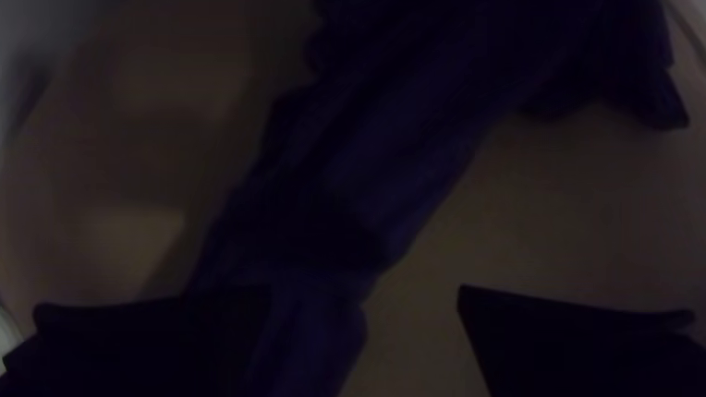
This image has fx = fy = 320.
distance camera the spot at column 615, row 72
About 18.7 cm.
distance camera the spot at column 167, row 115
About 19.5 cm.
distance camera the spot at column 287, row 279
About 15.1 cm.
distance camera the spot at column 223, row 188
About 18.6 cm.
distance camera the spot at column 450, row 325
About 17.3 cm.
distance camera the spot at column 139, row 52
About 20.6 cm.
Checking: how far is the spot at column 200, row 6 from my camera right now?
About 21.4 cm.
